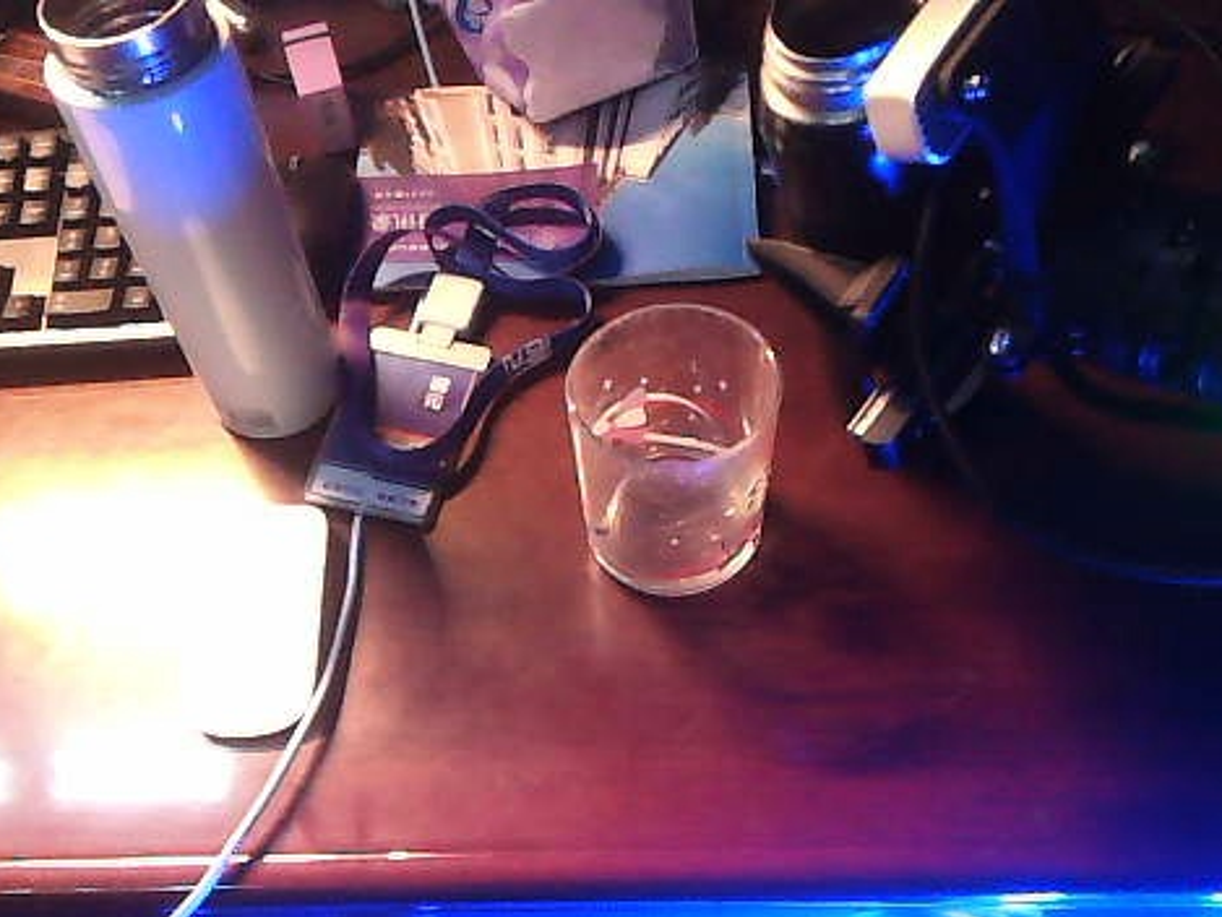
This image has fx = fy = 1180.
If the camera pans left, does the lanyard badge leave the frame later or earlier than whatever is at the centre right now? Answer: Later
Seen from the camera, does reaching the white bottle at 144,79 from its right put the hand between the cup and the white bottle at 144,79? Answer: Yes
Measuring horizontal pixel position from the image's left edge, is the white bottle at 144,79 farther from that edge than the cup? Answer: No
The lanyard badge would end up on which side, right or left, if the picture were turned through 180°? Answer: Right
